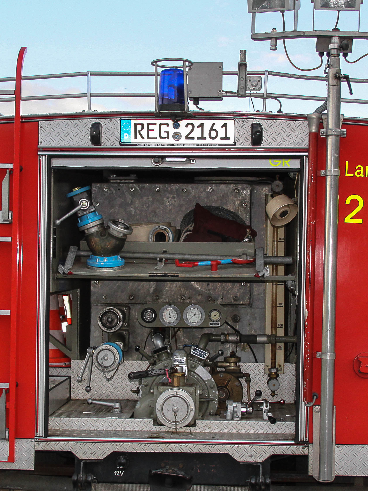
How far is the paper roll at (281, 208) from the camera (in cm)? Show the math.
Endpoints: (268, 216), (295, 203)
Actual size ≈ 24.1 cm
Size in pixels = √((295 - 268)² + (216 - 203)²) = 30 px
Focal length ≈ 690 px
Distance from the camera = focal length × actual size / size in pixels = 690 × 24.1 / 30 = 554.3 cm
